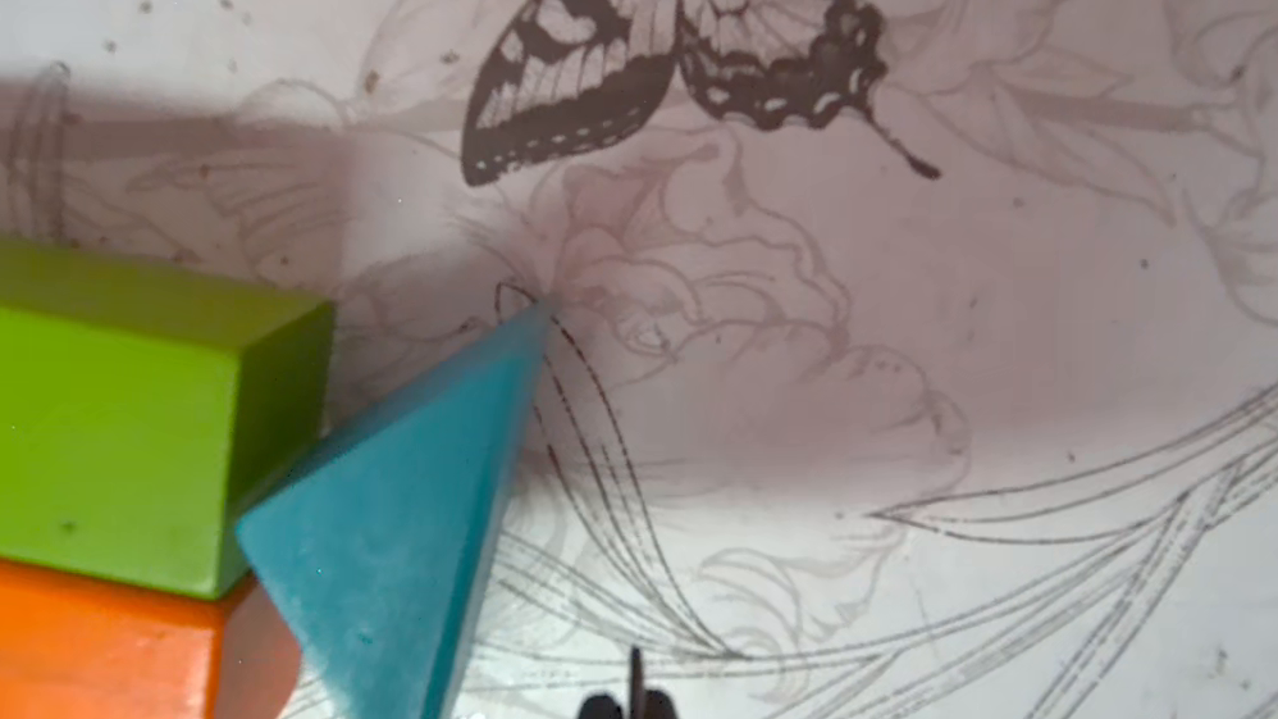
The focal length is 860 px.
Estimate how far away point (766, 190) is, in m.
0.124
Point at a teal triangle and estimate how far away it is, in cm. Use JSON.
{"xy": [366, 544], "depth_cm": 10.2}
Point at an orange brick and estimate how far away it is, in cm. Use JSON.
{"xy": [76, 699], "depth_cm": 10.4}
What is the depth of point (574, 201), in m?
0.125
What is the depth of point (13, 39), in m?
0.125
